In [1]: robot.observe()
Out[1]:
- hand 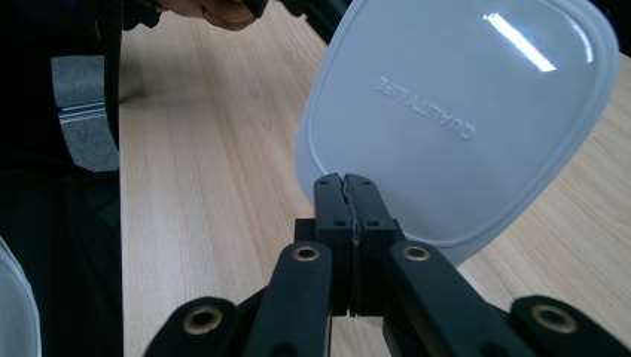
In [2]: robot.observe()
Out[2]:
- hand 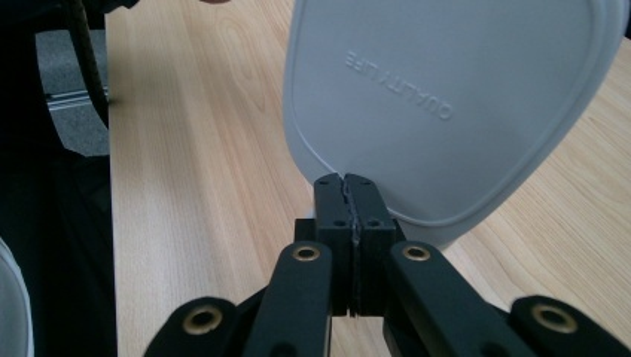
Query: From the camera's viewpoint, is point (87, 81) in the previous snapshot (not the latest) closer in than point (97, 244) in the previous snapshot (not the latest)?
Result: no
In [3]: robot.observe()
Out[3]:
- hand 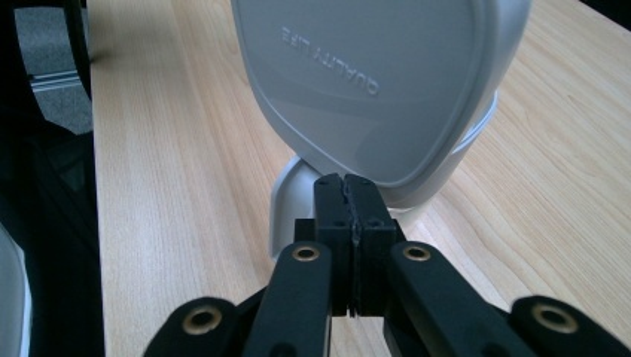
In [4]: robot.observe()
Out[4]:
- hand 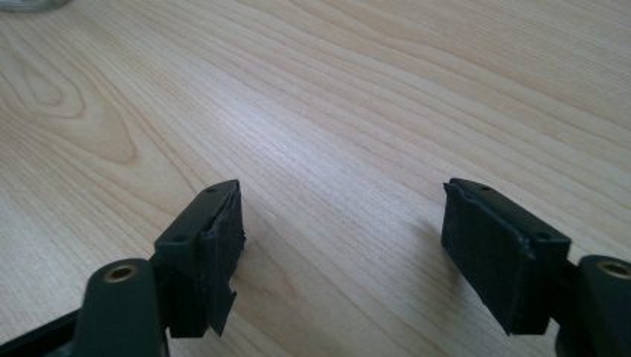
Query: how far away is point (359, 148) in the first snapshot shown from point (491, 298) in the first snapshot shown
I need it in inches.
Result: Straight line: 6.1in.
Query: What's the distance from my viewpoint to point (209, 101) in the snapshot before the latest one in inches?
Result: It's 10.8in away.
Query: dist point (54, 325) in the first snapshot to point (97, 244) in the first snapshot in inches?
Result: Around 3.4in.
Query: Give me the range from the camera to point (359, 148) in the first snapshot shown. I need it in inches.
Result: Around 5.0in.
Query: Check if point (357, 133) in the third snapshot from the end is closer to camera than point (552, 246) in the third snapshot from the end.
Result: yes
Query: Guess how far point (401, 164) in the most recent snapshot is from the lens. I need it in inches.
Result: That's 4.8in.
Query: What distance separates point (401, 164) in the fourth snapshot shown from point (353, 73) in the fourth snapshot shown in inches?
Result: Estimated: 2.0in.
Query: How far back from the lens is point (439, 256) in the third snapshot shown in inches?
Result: Looks like 2.8in.
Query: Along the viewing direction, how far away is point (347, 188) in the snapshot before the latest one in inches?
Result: I'd say 3.8in.
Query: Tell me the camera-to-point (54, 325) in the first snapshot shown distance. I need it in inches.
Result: About 9.0in from the camera.
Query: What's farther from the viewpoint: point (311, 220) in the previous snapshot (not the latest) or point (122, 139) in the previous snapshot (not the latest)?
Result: Point (122, 139) in the previous snapshot (not the latest) is further away.
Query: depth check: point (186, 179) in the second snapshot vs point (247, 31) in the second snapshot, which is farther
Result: The more distant is point (247, 31) in the second snapshot.
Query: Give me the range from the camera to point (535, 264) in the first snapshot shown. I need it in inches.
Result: 8.8in from the camera.
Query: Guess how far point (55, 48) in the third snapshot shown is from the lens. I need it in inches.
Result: Close to 48.5in.
